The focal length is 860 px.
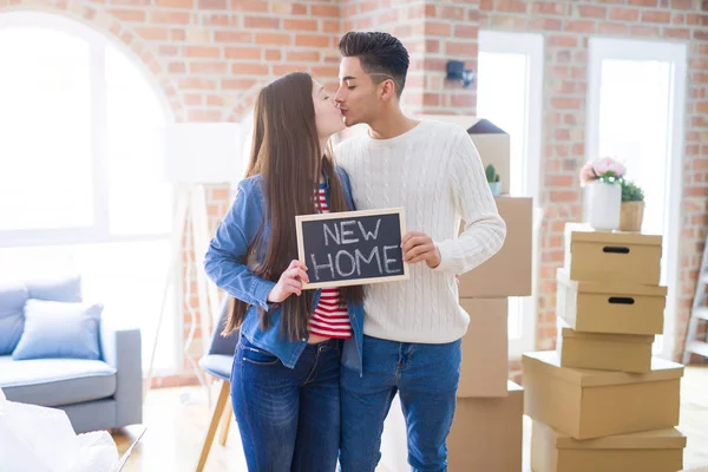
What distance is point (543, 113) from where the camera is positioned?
514 cm

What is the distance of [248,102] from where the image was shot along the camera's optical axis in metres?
4.93

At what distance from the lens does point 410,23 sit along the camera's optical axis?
4094mm

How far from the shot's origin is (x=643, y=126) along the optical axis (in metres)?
5.54

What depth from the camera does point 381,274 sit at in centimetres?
202

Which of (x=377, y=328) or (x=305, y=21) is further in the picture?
(x=305, y=21)

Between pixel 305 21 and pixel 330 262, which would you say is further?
pixel 305 21

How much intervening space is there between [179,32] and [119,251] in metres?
1.27

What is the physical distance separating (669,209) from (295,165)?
4191mm

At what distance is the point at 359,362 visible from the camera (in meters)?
2.05

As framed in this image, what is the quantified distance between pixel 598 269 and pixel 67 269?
279 centimetres

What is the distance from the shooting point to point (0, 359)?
13.5 ft

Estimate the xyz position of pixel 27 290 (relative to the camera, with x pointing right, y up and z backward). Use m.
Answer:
(-1.64, -0.28, -4.35)

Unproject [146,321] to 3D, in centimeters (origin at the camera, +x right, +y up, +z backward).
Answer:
(-120, -49, -500)

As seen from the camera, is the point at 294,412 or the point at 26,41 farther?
the point at 26,41

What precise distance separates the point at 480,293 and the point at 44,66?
9.13ft

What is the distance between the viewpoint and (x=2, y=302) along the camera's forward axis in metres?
4.23

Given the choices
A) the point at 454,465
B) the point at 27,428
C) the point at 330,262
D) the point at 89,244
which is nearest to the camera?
the point at 27,428

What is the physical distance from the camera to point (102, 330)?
427cm

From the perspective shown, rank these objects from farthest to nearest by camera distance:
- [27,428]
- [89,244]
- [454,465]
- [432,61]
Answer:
[89,244] → [432,61] → [454,465] → [27,428]

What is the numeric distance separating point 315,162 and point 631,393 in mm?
1988

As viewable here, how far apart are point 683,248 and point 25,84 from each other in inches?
163

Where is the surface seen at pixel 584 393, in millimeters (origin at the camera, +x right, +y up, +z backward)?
(893, -610, -3348)
